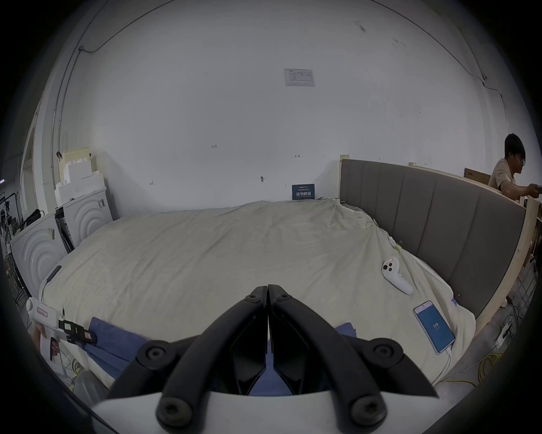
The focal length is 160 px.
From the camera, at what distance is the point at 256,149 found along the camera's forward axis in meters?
1.094

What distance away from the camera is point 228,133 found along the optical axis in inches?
41.02

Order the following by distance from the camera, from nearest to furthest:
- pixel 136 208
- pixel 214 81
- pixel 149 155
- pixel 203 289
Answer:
pixel 203 289
pixel 214 81
pixel 149 155
pixel 136 208

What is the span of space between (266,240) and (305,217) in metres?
0.289

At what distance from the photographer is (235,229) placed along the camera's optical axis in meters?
0.757

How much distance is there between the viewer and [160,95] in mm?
865

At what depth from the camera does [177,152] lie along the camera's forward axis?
1065mm

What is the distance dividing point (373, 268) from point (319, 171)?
90.7 cm

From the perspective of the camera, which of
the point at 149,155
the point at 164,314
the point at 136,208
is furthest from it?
the point at 136,208

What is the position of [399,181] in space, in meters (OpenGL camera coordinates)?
(0.493, 0.138, -0.481)

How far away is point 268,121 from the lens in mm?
1021

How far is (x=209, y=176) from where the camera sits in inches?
45.23

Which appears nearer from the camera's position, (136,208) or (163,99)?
(163,99)

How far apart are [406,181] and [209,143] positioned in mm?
1213

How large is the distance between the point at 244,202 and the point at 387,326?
1.154 metres

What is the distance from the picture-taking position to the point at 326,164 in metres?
1.139

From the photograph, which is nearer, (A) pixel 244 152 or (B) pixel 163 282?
(B) pixel 163 282

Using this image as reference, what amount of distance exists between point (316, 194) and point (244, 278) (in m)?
0.954

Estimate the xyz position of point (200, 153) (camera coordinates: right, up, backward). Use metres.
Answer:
(-0.539, 0.487, -1.082)

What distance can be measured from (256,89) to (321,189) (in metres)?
0.918

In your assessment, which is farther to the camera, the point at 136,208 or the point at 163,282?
the point at 136,208

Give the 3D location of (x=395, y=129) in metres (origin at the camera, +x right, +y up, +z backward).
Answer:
(1.114, 0.787, -1.009)

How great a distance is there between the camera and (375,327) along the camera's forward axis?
0.823 feet
